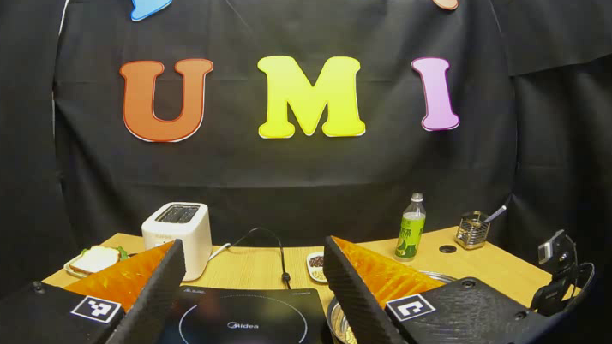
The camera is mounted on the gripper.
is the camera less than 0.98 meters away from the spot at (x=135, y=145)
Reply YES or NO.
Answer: YES
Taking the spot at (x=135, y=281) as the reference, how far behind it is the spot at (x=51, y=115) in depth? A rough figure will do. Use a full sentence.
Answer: Seen from the camera, the spot at (x=51, y=115) lies further off than the spot at (x=135, y=281) by about 0.49 meters.
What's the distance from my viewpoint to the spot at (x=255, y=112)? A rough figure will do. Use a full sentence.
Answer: The distance from the camera to the spot at (x=255, y=112) comes out to 0.79 meters.
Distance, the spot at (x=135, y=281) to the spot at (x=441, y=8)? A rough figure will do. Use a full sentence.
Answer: The spot at (x=135, y=281) and the spot at (x=441, y=8) sit about 1.21 meters from each other.
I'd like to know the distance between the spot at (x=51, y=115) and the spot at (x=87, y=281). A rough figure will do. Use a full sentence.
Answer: The distance from the spot at (x=51, y=115) to the spot at (x=87, y=281) is 0.91 meters.
